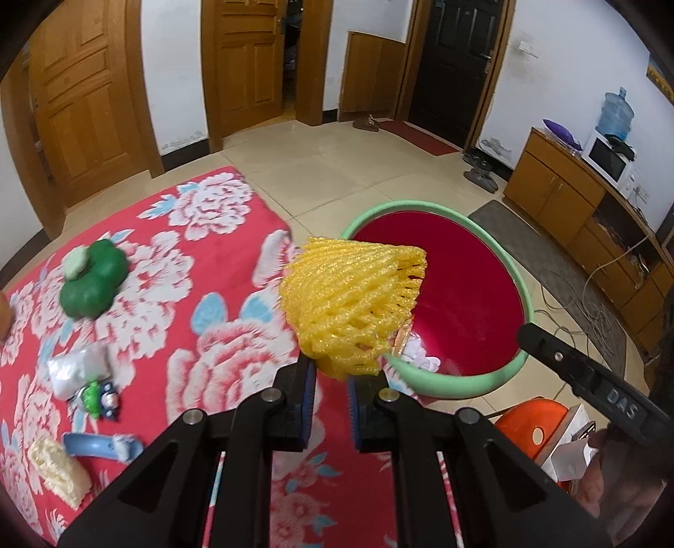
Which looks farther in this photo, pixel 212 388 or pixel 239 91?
pixel 239 91

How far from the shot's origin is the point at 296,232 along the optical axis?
3.515ft

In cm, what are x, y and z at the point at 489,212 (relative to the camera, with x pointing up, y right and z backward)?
(40.5, 94.8, -133.6)

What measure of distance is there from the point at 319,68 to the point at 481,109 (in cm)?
138.1

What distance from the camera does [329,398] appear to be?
15.9 centimetres

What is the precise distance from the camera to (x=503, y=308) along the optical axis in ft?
0.93

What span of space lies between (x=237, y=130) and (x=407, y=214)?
2056 mm

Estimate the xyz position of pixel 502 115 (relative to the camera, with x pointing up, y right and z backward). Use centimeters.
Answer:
(132.7, 137.5, -145.9)

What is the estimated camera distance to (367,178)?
1399 mm

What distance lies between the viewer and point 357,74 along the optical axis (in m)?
1.72

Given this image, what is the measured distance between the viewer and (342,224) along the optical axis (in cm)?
112.6

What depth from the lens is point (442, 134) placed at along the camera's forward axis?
83.53 inches

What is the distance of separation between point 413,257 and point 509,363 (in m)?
0.17

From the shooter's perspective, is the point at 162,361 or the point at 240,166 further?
the point at 240,166

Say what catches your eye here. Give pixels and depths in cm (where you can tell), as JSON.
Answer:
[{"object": "green toy", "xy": [93, 280]}, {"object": "pale foam block", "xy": [59, 470]}, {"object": "silver wrapper", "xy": [78, 371]}, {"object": "yellow foam fruit net", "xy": [354, 295]}, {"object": "floral red cloth", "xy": [202, 304], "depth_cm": 19.3}]

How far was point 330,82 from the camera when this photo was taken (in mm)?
1686

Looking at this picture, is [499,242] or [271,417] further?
[499,242]

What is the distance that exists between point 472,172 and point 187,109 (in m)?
2.00
